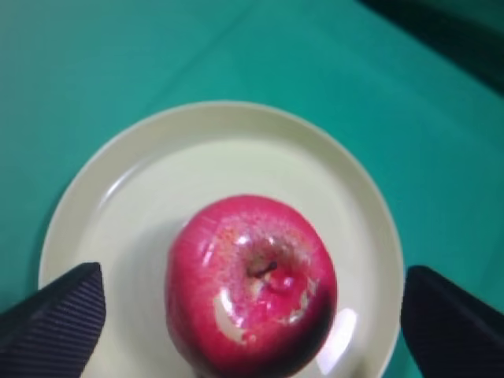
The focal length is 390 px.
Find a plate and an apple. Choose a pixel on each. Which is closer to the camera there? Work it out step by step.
Plate: at (157, 181), depth ~ 22.9 cm
Apple: at (252, 288), depth ~ 14.8 cm
Compare the depths: 14.8 < 22.9
Closer: apple
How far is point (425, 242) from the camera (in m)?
0.241
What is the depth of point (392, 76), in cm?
28.8
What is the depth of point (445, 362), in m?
0.097
